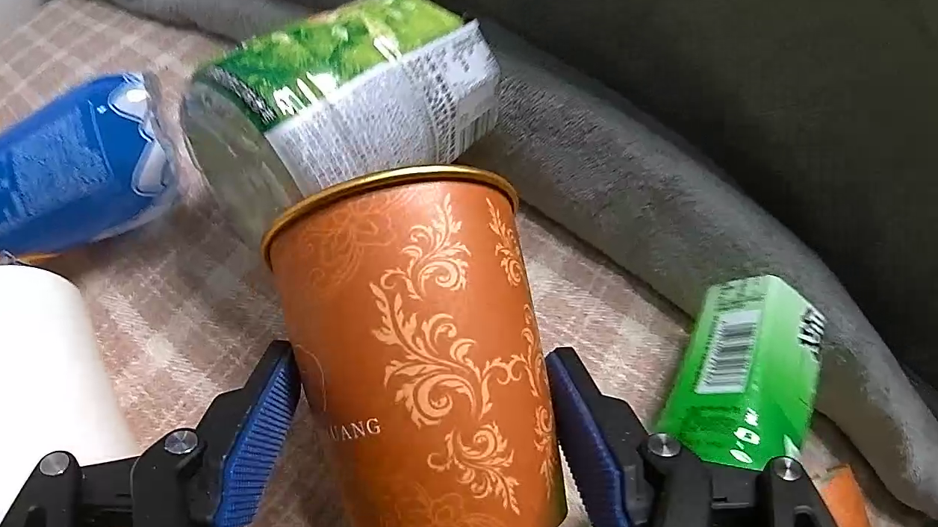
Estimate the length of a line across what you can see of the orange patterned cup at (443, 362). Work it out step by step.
Actual size ≈ 5.3 cm
Opposite edges: (310, 404), (537, 334)
Apparent size = √((537 − 310)² + (404 − 334)²) = 238 px
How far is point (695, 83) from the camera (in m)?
0.16
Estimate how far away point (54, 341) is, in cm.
9.5
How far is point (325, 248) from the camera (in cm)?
9.5
